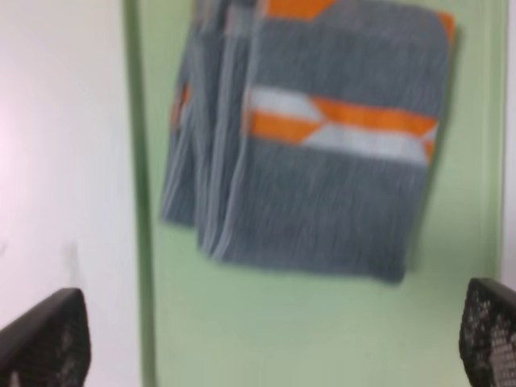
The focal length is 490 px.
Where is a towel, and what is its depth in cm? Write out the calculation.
Location: (344, 93)
Opposite edges: (243, 120), (432, 154)
Apparent span = √((432 - 243)² + (154 - 120)²) = 192 px
Physical span ≈ 12.7 cm
Depth = focal length · physical span / apparent span = 490 · 12.7 / 192 = 32.4 cm
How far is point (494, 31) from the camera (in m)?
0.353
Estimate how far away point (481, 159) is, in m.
0.363
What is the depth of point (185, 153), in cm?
31.7
